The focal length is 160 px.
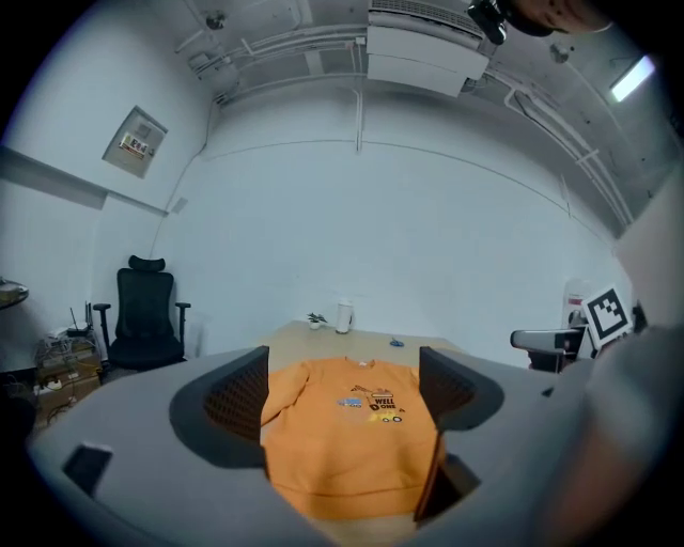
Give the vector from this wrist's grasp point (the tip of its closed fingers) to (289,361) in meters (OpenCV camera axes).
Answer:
(-0.196, 0.247, 0.375)

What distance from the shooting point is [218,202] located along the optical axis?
3.601ft

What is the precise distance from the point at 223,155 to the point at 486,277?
2.477 metres

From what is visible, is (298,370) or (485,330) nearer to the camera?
(298,370)

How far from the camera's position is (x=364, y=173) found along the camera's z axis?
102.7 centimetres

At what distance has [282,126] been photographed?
1.108 metres

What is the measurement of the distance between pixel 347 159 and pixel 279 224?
0.685 m

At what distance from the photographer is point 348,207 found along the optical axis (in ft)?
3.342

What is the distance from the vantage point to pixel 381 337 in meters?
0.882

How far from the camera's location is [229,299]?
40.83 inches

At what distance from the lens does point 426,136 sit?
1.018 m

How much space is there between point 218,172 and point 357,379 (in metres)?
1.867

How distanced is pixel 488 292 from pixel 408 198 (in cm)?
88.0

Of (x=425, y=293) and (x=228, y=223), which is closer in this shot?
(x=425, y=293)

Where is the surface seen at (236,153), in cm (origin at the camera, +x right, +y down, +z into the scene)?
(-100.4, -110.1, 112.4)

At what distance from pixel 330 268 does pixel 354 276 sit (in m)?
0.154

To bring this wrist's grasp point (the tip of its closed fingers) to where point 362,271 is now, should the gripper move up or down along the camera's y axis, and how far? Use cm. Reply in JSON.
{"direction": "up", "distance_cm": 5.5}

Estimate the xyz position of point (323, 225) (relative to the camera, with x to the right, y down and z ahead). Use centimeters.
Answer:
(-14.4, -30.1, 102.2)

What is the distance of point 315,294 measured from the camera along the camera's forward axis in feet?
3.278

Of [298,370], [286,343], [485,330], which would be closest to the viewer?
[298,370]

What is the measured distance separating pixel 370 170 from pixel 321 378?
1.220m

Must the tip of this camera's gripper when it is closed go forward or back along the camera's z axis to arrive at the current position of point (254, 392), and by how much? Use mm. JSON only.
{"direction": "back", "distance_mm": 29}

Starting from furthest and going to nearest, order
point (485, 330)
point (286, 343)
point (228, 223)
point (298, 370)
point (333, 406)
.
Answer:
1. point (228, 223)
2. point (485, 330)
3. point (286, 343)
4. point (298, 370)
5. point (333, 406)

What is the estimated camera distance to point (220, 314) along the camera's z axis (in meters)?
1.036

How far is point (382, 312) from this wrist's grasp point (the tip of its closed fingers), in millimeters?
907

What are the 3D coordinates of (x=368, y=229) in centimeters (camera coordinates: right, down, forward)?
(14.5, -27.4, 100.2)

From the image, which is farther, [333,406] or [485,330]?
[485,330]
